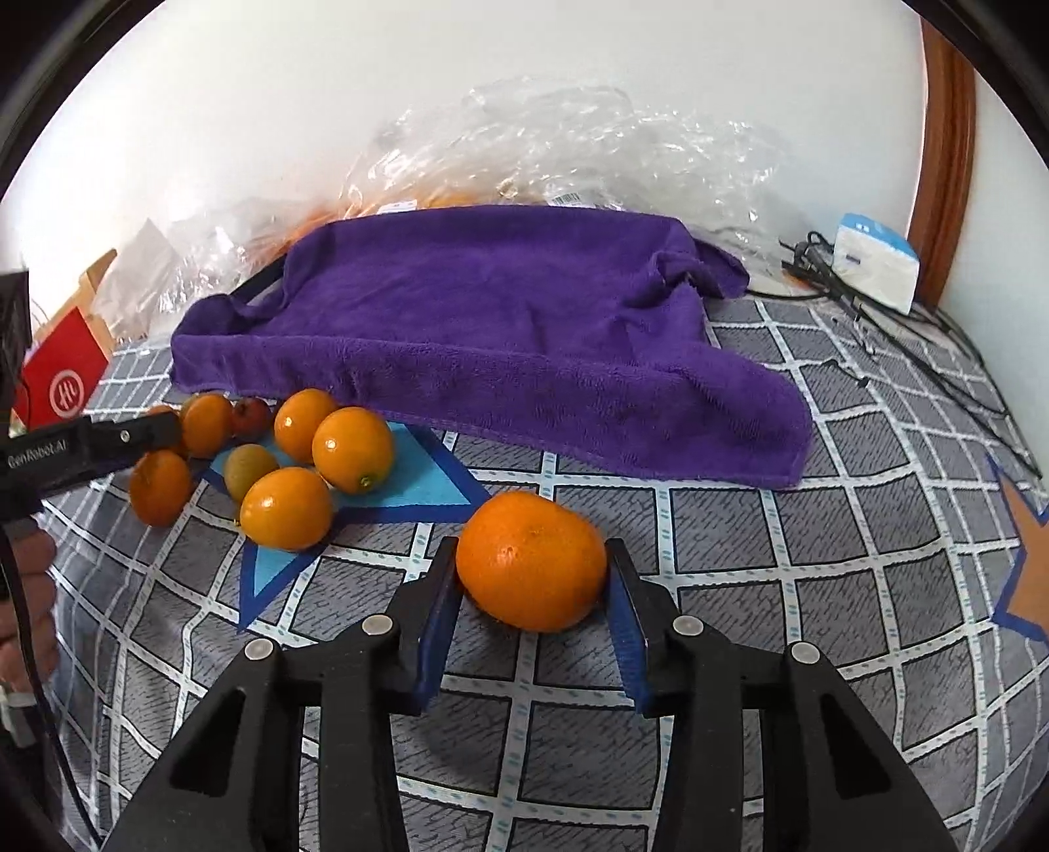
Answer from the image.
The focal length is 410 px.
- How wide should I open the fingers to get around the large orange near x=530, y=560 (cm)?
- 4.0 cm
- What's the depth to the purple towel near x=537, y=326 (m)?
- 0.208 m
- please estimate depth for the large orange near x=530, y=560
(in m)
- 0.095 m
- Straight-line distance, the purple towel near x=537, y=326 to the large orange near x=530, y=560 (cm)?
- 14.5 cm
